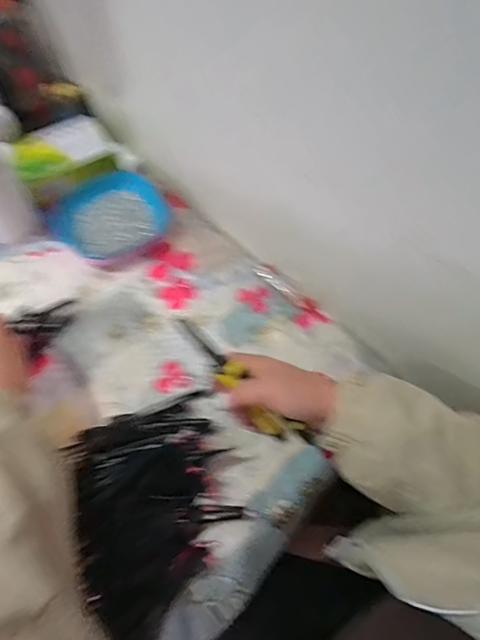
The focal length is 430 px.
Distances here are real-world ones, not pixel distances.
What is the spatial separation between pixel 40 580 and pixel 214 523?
0.604 feet

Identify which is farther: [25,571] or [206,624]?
[206,624]

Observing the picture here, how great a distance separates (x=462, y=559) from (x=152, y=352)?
36.8cm

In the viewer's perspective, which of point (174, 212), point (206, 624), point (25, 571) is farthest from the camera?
point (174, 212)

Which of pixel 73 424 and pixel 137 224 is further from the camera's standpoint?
pixel 137 224

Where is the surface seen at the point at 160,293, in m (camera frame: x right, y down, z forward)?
(-0.105, -0.036, 0.568)

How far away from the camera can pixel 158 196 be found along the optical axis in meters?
0.611

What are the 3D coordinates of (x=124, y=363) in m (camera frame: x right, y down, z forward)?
(-0.140, 0.052, 0.522)

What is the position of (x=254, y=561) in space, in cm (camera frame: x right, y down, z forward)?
(1.4, 23.5, 42.8)

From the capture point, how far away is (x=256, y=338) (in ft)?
1.771

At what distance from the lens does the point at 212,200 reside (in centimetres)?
67.3

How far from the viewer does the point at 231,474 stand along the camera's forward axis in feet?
1.501

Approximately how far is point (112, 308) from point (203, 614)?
349 mm

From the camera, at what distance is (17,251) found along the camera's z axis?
1.936 feet

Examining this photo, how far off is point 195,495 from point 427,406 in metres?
0.235

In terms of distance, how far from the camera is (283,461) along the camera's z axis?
1.548ft

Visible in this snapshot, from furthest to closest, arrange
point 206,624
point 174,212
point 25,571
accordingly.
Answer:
point 174,212, point 206,624, point 25,571

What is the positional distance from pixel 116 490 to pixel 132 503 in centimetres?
2.1

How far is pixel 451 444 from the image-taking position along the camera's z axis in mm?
356

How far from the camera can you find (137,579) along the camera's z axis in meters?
0.388

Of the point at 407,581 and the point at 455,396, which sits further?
the point at 455,396

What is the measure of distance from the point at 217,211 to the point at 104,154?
0.188 meters

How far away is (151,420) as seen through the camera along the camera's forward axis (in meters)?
0.471
